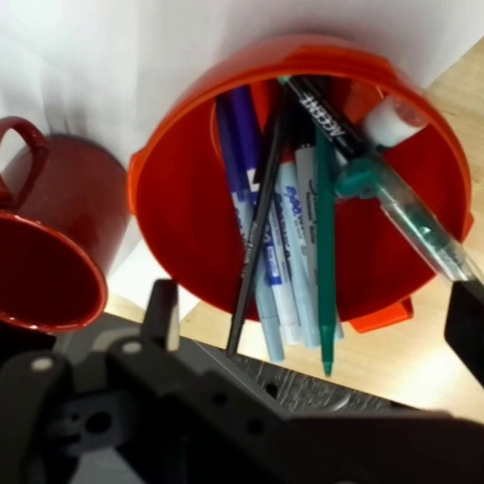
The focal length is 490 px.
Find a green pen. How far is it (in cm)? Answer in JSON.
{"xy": [326, 155], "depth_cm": 21.7}
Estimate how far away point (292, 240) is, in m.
0.242
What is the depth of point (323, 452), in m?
0.075
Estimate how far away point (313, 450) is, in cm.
7.4
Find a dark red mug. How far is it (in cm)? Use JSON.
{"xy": [27, 249], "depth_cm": 31.1}
